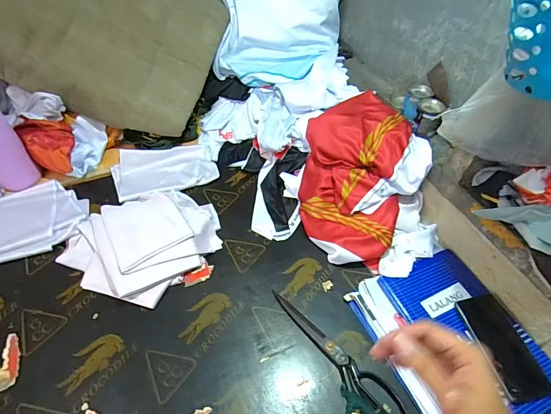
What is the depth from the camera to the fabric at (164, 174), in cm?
85.9
